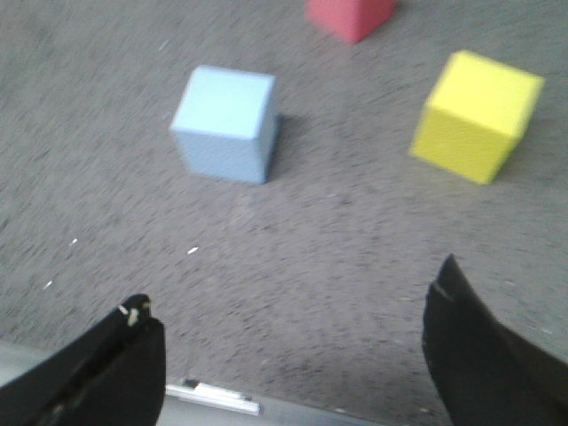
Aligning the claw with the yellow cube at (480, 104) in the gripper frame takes 13.0 cm to the right and 2.9 cm up.
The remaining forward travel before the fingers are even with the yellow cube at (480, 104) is 20.6 cm.
